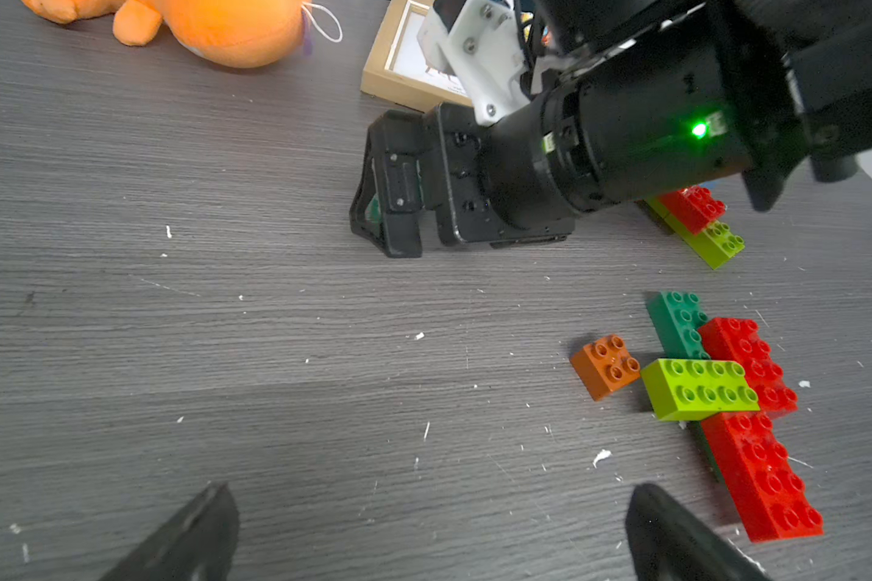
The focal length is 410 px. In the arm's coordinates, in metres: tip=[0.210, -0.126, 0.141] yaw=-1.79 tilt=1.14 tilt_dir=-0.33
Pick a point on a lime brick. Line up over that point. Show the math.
Lime brick: pixel (695, 388)
Going straight down, the gripper lands at: (358, 564)
Gap right in the image ~ 0.198 m
Gap up in the image ~ 0.087 m
Image right, in the arm's axes = (cos(yaw), sin(yaw)) = (cos(-1.79), sin(-1.79)) = (-0.217, -0.976)
Image up, in the arm's axes = (-sin(yaw), cos(yaw)) = (0.976, -0.217)
Move = gap right * image right + gap up * image up = 0.198 * (-0.217, -0.976) + 0.087 * (0.976, -0.217) = (0.042, -0.212) m
Target = tip + move = (0.210, -0.126) + (0.042, -0.212) = (0.252, -0.338) m
Length of the move = sqrt(0.042**2 + (-0.212)**2) = 0.216 m
Lined up already (within 0.02 m)? 0.216 >= 0.02, so no
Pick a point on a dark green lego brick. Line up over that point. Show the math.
Dark green lego brick: pixel (675, 310)
Going straight down, the gripper lands at: (358, 564)
Gap right in the image ~ 0.228 m
Gap up in the image ~ 0.158 m
Image right, in the arm's axes = (cos(yaw), sin(yaw)) = (cos(-1.79), sin(-1.79)) = (-0.217, -0.976)
Image up, in the arm's axes = (-sin(yaw), cos(yaw)) = (0.976, -0.217)
Move = gap right * image right + gap up * image up = 0.228 * (-0.217, -0.976) + 0.158 * (0.976, -0.217) = (0.105, -0.257) m
Target = tip + move = (0.210, -0.126) + (0.105, -0.257) = (0.315, -0.383) m
Length of the move = sqrt(0.105**2 + (-0.257)**2) = 0.278 m
Lined up already (within 0.02 m)? 0.278 >= 0.02, so no
